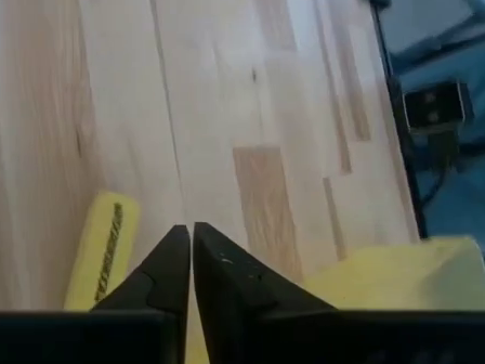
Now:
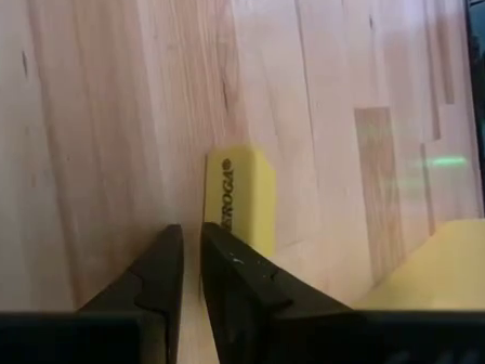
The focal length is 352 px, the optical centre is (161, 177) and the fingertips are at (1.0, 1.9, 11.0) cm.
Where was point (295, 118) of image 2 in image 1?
[160, 159]
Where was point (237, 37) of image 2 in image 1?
[93, 95]
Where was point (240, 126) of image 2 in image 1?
[97, 167]
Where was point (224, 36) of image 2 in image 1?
[80, 93]
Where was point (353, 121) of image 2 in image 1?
[231, 160]
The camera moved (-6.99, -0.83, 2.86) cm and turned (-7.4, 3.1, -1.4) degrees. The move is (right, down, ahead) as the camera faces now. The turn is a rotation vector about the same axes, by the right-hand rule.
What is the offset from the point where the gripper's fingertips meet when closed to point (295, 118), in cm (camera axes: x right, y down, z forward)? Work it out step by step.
Same point in image 1: (160, 159)
Lens distortion: small
Corrected for the turn = (160, 159) rotated by (7.4, -3.1, 1.4) degrees = (142, 113)
Shift in x = 142 − 295 = -153 px
Pixels from centre = 142 − 161 = -19 px
Depth = (focal length × move right − pixels from centre × move ahead) ÷ shift = (352 × (-6.99) − (-19) × 2.86) ÷ (-153) = (-2460.48 − (-54.34)) ÷ (-153) = -2406.14 ÷ (-153) = 15.7 cm
Right of the camera = (x − centre x) × depth ÷ focal length = (295 − 161) × 15.7 ÷ 352 = 6.0 cm
Down from the camera = (y − centre y) × depth ÷ focal length = (118 − 177) × 15.7 ÷ 352 = -2.6 cm
From the fingertips = (right, down, depth) − fingertips = (6.0, -2.6, 15.7) − (1.0, 1.9, 11.0) = (5.0, -4.5, 4.7) cm
Would the fingertips close on that exact spot? no
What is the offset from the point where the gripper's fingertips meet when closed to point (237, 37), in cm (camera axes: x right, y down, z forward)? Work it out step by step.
Same point in image 1: (93, 95)
Lens distortion: small
Corrected for the turn = (93, 95) rotated by (7.4, -3.1, 1.4) degrees = (73, 42)
Shift in x = 73 − 237 = -164 px
Pixels from centre = 73 − 161 = -88 px
Depth = (focal length × move right − pixels from centre × move ahead) ÷ shift = (352 × (-6.99) − (-88) × 2.86) ÷ (-164) = (-2460.48 − (-251.68)) ÷ (-164) = -2208.8 ÷ (-164) = 13.5 cm
Right of the camera = (x − centre x) × depth ÷ focal length = (237 − 161) × 13.5 ÷ 352 = 2.9 cm
Down from the camera = (y − centre y) × depth ÷ focal length = (37 − 177) × 13.5 ÷ 352 = -5.4 cm
From the fingertips = (right, down, depth) − fingertips = (2.9, -5.4, 13.5) − (1.0, 1.9, 11.0) = (1.9, -7.3, 2.5) cm
Would the fingertips close on that exact spot? no
